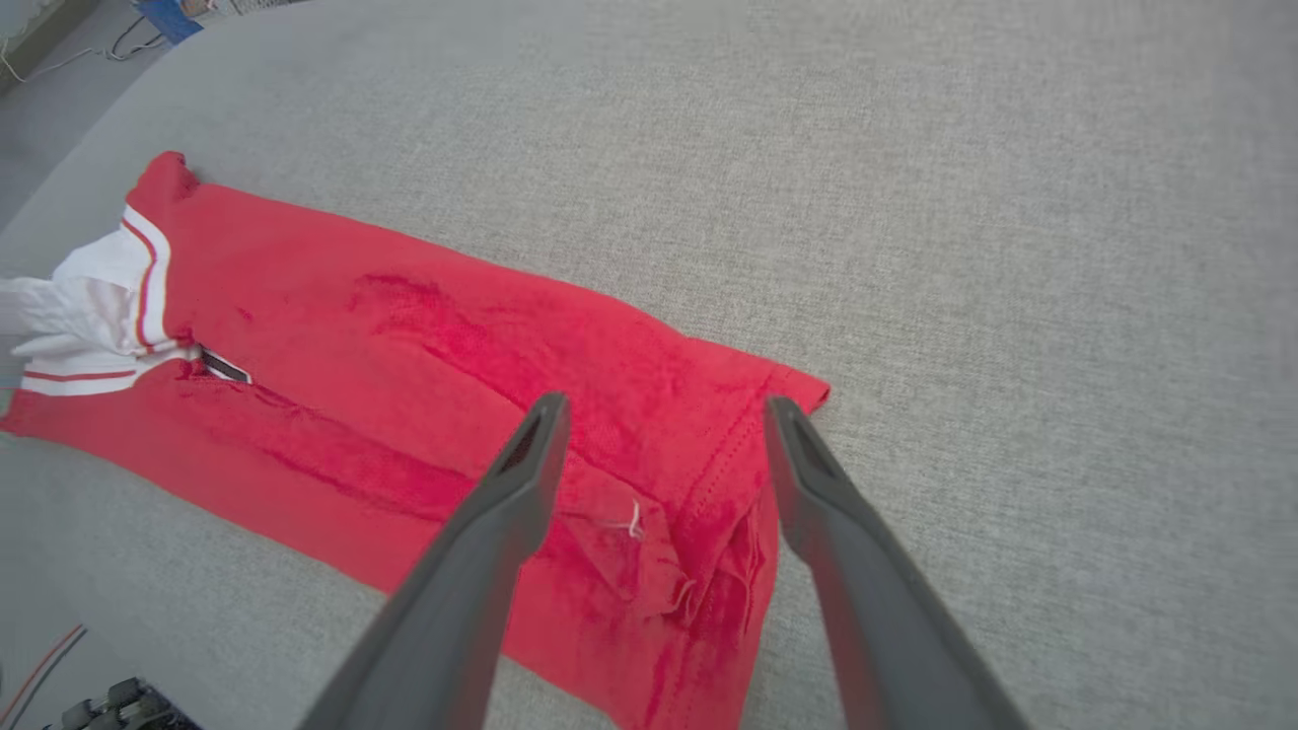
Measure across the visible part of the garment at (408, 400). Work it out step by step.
True span: about 13.4 cm
Opposite edges: (343, 570), (465, 256)
Apparent span = sqrt((465 - 343)^2 + (570 - 256)^2) = 337 px
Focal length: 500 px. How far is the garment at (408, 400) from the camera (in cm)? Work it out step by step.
Distance from the camera = focal length * true span / apparent span = 500 * 13.4 / 337 = 19.9 cm
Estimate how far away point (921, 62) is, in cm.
22.2
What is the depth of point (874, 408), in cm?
16.3
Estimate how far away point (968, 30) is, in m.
0.227
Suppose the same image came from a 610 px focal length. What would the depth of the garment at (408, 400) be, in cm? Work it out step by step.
Distance from the camera = focal length * true span / apparent span = 610 * 13.4 / 337 = 24.3 cm
